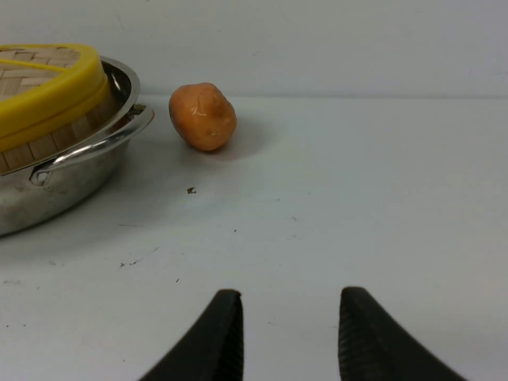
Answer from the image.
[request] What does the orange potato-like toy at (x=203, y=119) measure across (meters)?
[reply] 0.070
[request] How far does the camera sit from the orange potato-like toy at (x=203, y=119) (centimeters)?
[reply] 44.5
